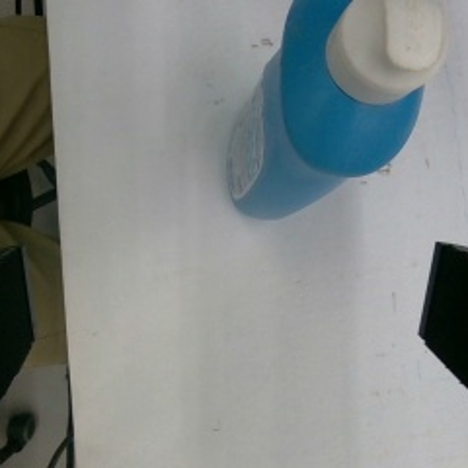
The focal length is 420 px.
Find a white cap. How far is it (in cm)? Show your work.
Pixel: (387, 51)
Edges: (326, 52), (445, 52)
Span in the image = 445 - 326 = 119 px
Physical span ~ 3.3 cm
Depth = focal length * physical span / span in the image = 420 * 3.3 / 119 = 11.6 cm
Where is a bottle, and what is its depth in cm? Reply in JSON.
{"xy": [328, 116], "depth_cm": 14.2}
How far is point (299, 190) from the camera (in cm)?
19.5
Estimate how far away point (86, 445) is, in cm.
28.5
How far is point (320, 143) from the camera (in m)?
0.15
